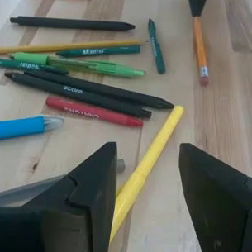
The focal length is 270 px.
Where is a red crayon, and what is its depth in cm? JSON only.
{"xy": [94, 112], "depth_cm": 23.2}
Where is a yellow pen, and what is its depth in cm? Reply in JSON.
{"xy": [144, 173], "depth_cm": 19.7}
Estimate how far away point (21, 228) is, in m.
0.04
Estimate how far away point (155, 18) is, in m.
0.33
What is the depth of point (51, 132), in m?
0.23
